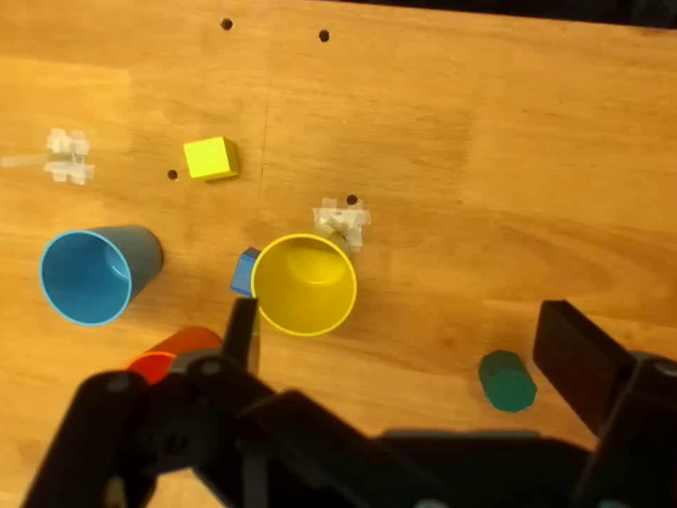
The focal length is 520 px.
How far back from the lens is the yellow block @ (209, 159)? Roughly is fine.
41 cm from the camera.

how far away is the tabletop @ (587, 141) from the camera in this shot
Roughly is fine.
41 cm.

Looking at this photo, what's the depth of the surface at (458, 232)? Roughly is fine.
That's 44 cm.

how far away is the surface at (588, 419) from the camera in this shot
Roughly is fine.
I'd estimate 14 cm.

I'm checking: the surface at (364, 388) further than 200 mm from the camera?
yes

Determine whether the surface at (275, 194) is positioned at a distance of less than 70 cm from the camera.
yes

